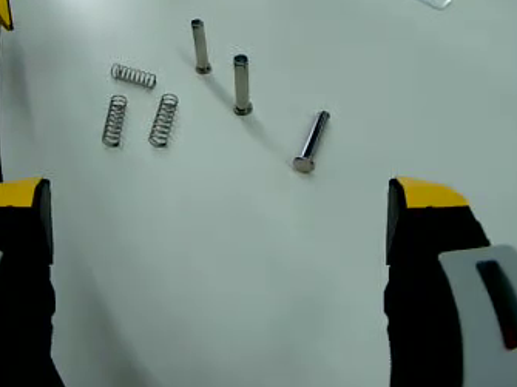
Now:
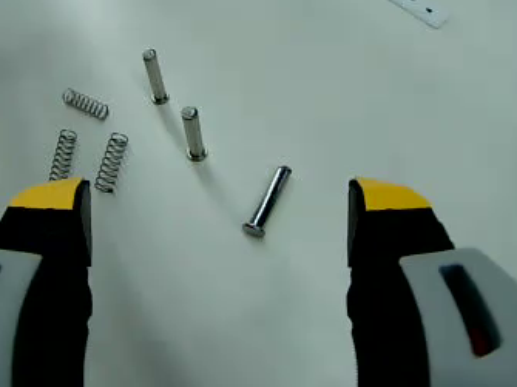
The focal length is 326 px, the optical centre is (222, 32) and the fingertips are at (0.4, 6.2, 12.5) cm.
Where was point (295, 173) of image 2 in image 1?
[332, 117]
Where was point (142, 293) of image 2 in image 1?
[198, 232]
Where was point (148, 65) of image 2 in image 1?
[196, 32]
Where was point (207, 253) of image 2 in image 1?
[259, 189]
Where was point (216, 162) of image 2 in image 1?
[260, 115]
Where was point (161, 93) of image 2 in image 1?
[205, 63]
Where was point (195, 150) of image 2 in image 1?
[241, 104]
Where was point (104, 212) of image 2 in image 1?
[157, 163]
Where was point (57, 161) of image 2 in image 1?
[109, 125]
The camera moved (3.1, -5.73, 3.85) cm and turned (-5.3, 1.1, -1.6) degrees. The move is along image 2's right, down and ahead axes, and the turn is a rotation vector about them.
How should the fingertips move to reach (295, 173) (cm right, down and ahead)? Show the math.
In image 1: (332, 117)
Lens distortion: large, but it mostly cancels out here
Corrected for the turn = (332, 117) rotated by (5.3, -1.1, 1.6) degrees = (321, 88)
Parallax in y = 88 - 173 = -85 px
Pixels from centre = 88 - 32 = 56 px
Depth = (focal length * move down - pixels from centre * move ahead) / parallax = (326 * (-5.73) - 56 * 3.85) / (-85) = (-1867.98 - 215.6) / (-85) = -2083.58 / (-85) = 24.5 cm
Right of the camera ~ 6.0 cm
Down from the camera ~ 11.5 cm
From the fingertips = (right, down, depth) - fingertips = (6.0, 11.5, 24.5) - (0.4, 6.2, 12.5) = (5.6, 5.3, 12.0) cm
Between the fingers? no
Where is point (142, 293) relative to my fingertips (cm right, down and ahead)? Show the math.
In image 1: (198, 232)
Lens distortion: too large to triangulate
Depth ~ 16.3 cm
Right of the camera ~ -5.4 cm
Down from the camera ~ 17.6 cm
From the fingertips = (right, down, depth) - fingertips = (-5.4, 17.6, 16.3) - (0.4, 6.2, 12.5) = (-5.8, 11.4, 3.8) cm
Between the fingers? no
